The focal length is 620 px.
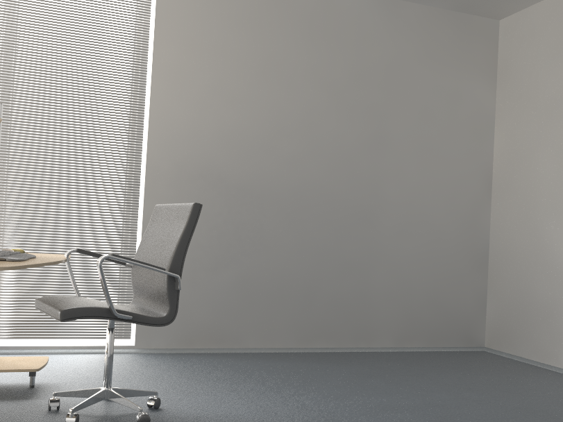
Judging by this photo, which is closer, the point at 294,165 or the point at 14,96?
the point at 14,96

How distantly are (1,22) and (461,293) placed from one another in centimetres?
426

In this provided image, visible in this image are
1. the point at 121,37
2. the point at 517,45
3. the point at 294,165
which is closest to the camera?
the point at 121,37

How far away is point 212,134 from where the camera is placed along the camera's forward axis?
472 cm

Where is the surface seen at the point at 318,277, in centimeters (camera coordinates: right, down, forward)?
(30, 54, 500)

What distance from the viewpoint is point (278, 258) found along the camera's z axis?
16.0 feet

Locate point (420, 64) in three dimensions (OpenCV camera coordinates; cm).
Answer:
(120, -126, 538)

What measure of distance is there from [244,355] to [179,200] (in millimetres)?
1264

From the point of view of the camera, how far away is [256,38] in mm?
4861

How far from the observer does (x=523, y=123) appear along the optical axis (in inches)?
209

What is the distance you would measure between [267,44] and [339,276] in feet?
6.40

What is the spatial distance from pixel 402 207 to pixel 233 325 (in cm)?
176

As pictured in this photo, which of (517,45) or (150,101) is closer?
(150,101)

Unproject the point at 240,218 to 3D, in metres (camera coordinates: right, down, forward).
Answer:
(-0.32, 0.06, 4.78)

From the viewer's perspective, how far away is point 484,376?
14.4ft

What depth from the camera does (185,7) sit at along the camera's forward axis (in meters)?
4.67

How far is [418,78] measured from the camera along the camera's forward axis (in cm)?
537

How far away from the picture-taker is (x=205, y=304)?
184 inches

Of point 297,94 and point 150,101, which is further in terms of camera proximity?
point 297,94

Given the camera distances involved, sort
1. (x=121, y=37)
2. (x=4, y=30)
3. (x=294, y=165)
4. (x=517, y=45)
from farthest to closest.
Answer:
(x=517, y=45)
(x=294, y=165)
(x=121, y=37)
(x=4, y=30)

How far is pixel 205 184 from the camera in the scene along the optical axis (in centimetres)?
469

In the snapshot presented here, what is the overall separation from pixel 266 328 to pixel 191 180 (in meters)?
1.30

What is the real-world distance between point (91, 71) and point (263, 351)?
2.48 meters
